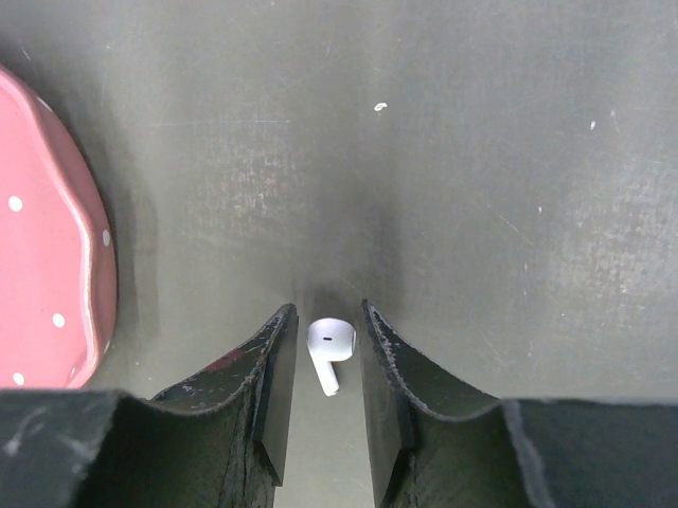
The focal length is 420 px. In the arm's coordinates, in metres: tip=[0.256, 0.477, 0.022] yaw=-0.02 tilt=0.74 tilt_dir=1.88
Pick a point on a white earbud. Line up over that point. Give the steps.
White earbud: at (331, 336)
Where the gripper would land: (329, 312)
Gap right in the image ≈ 0.001 m
Gap up in the image ≈ -0.008 m
Image right, in the arm's axes = (cos(yaw), sin(yaw)) = (cos(-0.02), sin(-0.02)) = (1.000, -0.020)
Image up, in the arm's axes = (-sin(yaw), cos(yaw)) = (0.020, 1.000)
Move = gap right * image right + gap up * image up = 0.001 * (1.000, -0.020) + (-0.008) * (0.020, 1.000) = (0.001, -0.008) m
New position = tip + move = (0.256, 0.477) + (0.001, -0.008) = (0.257, 0.469) m
Length of the move = sqrt(0.001^2 + (-0.008)^2) = 0.008 m
Already lined up (within 0.02 m)? 0.008 < 0.02, so yes
